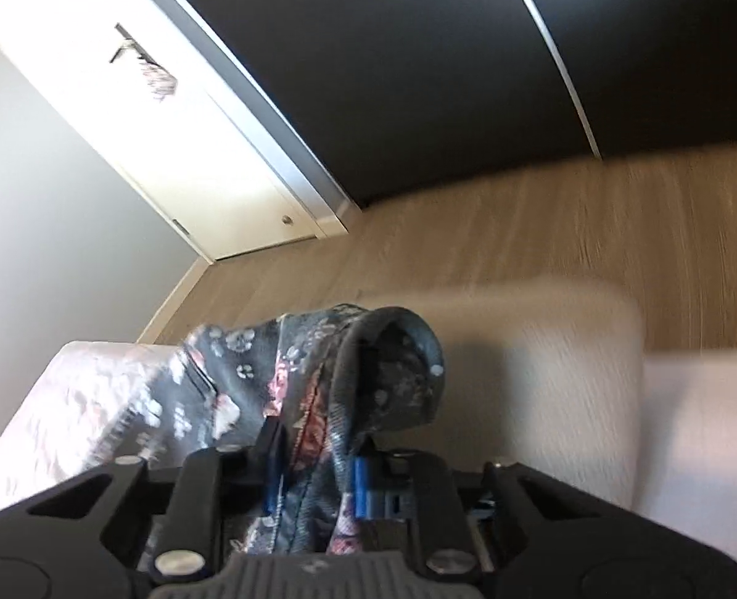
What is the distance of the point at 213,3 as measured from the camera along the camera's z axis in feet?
3.426

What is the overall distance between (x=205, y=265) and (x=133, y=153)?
2.269 ft

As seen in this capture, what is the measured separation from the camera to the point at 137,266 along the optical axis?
188.7 cm

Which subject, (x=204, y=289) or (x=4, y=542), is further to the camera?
(x=204, y=289)

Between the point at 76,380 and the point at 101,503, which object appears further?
the point at 76,380

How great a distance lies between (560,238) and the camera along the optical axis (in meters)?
0.944

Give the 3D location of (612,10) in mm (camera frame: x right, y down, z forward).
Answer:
(507, -575, 692)

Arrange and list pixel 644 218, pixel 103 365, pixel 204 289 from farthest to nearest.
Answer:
pixel 204 289 > pixel 644 218 > pixel 103 365

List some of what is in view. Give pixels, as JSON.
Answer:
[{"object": "floral garment", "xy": [325, 373]}]

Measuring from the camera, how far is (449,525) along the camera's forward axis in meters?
0.067

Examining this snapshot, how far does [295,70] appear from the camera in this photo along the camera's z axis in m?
1.166

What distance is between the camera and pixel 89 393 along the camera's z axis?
61.9 centimetres

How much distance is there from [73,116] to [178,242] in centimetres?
80.4

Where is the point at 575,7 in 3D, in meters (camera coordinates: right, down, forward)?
(0.438, -0.589, 0.726)

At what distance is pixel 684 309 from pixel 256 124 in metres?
1.231

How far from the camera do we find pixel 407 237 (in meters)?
1.302

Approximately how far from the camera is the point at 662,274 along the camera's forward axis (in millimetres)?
723

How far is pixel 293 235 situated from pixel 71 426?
1235 mm
